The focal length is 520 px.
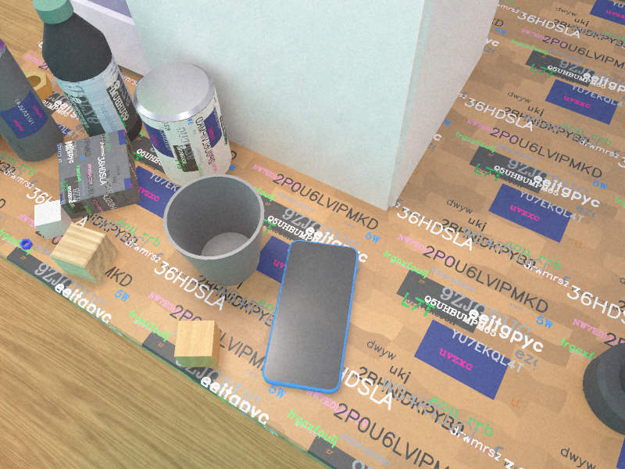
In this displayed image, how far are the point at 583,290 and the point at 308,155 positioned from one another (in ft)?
0.952

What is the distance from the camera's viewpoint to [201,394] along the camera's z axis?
1373 millimetres

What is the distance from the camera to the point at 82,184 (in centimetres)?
52.7

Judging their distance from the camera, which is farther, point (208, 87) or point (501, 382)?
point (208, 87)

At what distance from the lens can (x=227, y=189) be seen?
0.475 metres

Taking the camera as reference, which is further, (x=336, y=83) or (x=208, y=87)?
(x=208, y=87)

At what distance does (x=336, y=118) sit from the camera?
0.460 m

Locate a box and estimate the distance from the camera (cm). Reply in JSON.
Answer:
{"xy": [97, 174], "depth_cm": 53.3}

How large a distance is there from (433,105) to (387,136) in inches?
3.18

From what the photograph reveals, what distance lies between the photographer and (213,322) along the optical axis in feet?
1.468

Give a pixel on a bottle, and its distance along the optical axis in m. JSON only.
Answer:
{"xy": [86, 70], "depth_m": 0.494}

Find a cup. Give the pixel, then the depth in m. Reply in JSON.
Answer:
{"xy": [217, 227], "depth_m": 0.514}

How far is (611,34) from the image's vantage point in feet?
2.162

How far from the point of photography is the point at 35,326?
147.8cm

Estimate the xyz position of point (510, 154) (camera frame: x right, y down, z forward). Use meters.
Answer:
(0.215, -0.087, 0.569)

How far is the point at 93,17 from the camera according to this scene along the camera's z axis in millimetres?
579

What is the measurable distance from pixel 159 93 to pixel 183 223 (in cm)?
11.9

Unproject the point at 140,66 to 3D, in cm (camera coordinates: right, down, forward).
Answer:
(-20.0, -19.5, 60.8)

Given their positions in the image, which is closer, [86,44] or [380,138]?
[380,138]

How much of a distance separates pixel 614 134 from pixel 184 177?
0.469m

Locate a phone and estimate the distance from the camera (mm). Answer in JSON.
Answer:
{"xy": [312, 317], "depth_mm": 472}
